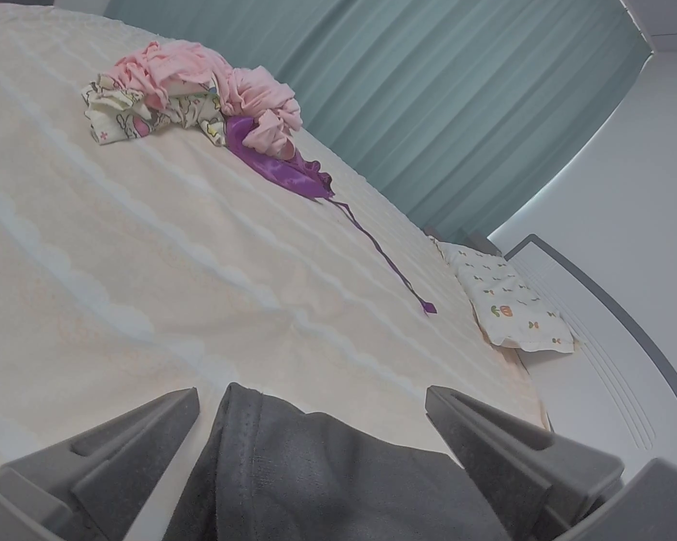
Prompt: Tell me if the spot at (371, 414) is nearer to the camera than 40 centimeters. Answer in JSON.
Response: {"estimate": true}

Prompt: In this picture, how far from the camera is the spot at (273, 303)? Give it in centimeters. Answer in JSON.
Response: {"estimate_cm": 18.4}

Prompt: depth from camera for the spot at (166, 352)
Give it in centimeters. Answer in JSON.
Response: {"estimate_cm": 10.3}

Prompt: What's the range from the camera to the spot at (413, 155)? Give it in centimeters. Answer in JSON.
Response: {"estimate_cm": 139.3}

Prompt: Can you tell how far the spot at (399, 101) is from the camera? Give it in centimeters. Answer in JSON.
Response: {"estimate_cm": 123.6}

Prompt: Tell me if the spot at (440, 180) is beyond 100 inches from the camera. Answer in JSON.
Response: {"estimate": false}

